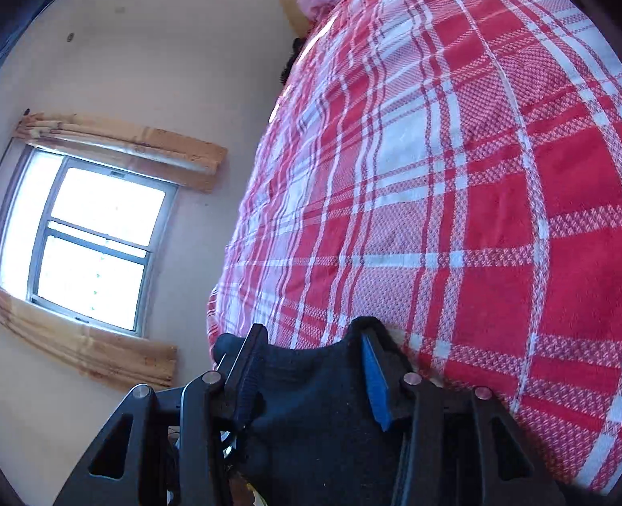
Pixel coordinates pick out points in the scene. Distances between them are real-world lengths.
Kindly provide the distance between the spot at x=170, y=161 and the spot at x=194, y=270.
671mm.
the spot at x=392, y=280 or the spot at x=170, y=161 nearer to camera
The spot at x=392, y=280.
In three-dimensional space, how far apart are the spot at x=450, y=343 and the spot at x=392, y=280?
48mm.
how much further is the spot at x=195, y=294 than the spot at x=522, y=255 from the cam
1313mm.
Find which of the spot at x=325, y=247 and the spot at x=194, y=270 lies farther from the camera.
The spot at x=194, y=270.
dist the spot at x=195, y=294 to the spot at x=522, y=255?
1545mm.
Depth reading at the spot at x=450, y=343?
82mm.
